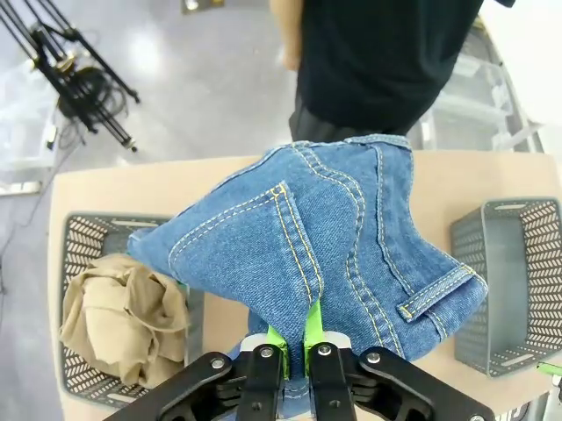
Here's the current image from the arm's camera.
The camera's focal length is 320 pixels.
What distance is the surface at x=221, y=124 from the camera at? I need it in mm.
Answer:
about 1545mm
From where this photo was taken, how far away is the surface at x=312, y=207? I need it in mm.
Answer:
about 141mm
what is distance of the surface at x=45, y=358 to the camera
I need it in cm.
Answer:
about 124.3cm
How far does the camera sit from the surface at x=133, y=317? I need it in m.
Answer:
about 0.352m
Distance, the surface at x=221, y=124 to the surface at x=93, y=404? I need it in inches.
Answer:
about 54.9in
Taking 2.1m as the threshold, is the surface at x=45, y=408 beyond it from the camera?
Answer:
no
